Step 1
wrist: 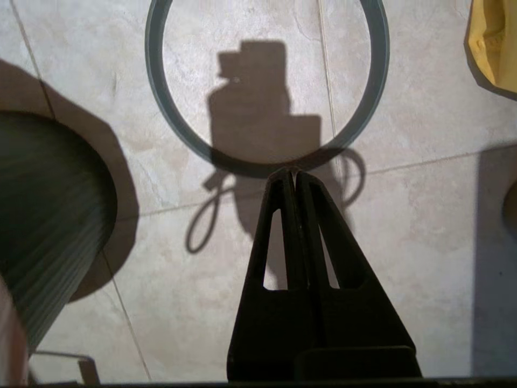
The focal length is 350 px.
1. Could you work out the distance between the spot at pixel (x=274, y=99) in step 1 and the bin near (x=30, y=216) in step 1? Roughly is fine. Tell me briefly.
Straight line: 10 inches.
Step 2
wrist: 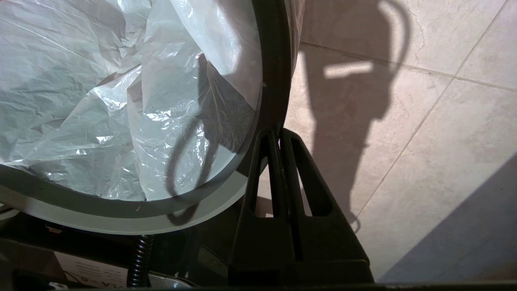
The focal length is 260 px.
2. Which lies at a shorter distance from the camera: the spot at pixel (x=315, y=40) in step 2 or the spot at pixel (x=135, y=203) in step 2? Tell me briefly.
Closer: the spot at pixel (x=135, y=203) in step 2
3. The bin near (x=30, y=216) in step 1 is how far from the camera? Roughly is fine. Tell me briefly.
Roughly 10 inches.
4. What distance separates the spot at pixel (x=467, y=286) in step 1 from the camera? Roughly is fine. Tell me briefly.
The spot at pixel (x=467, y=286) in step 1 sits about 19 inches away.
